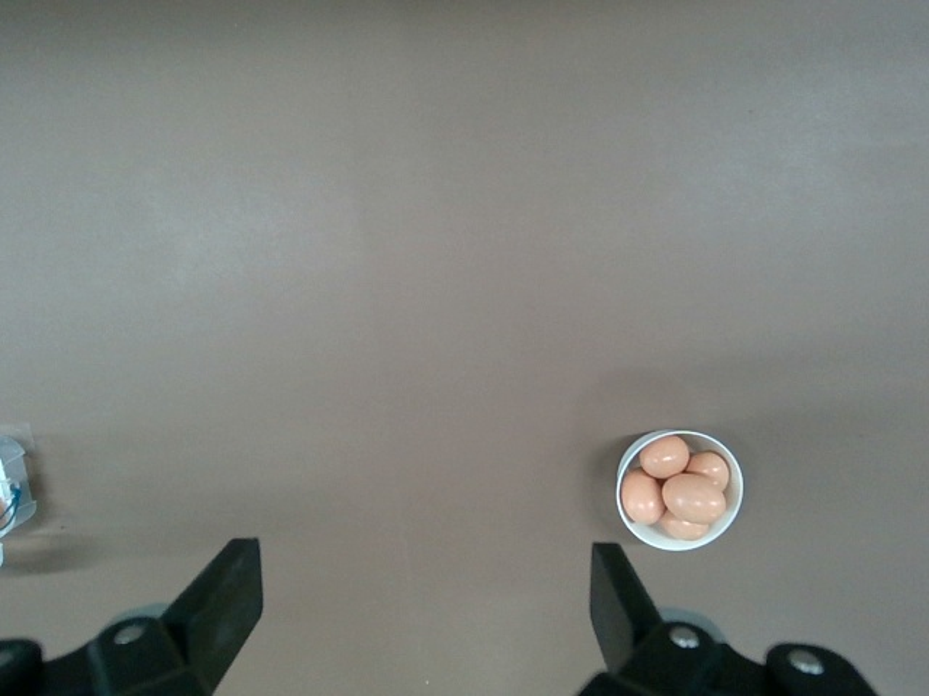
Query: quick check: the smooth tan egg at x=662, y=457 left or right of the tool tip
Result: right
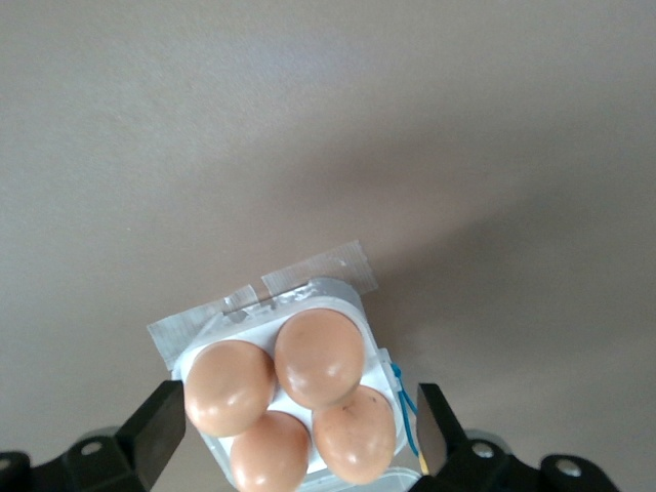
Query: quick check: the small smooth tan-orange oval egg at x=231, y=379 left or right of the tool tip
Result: left
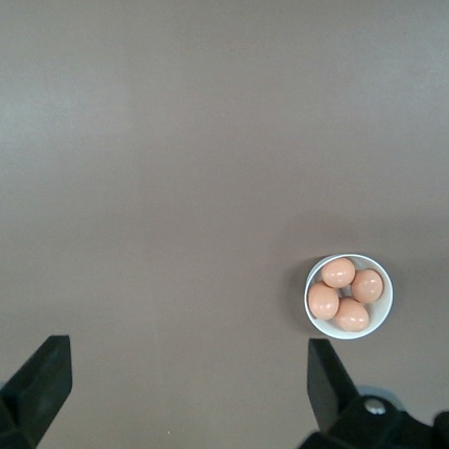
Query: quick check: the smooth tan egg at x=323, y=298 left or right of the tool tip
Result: right
